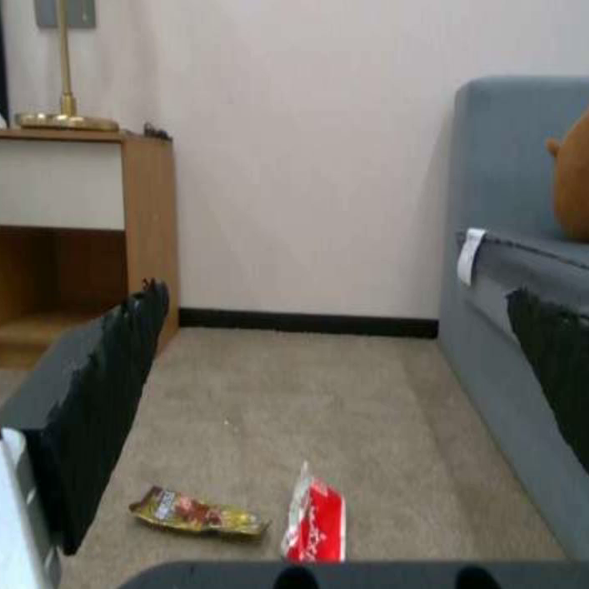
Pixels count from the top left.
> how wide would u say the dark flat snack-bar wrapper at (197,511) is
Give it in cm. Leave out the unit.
4.7
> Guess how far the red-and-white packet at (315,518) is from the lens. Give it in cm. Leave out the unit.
59.9
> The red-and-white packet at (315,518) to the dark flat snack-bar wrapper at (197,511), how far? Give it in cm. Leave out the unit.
18.3
